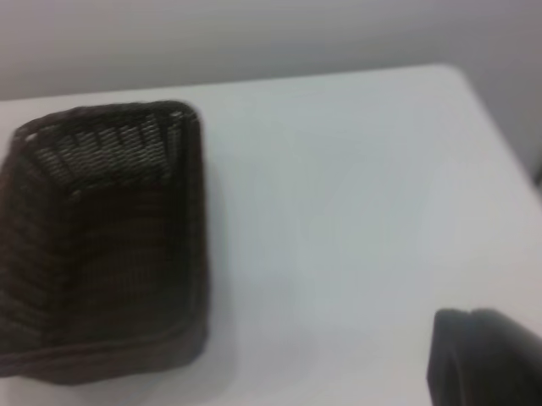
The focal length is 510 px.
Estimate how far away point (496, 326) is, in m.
0.115
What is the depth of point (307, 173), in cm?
57.8
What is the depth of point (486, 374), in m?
0.095
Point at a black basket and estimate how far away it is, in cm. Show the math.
Position in the image: (102, 245)
Edges: (104, 105), (104, 379)
Span in the image = 379 − 105 = 274 px
True span ≈ 26.5 cm
Depth = focal length × true span ÷ span in the image = 510 × 26.5 ÷ 274 = 49.3 cm
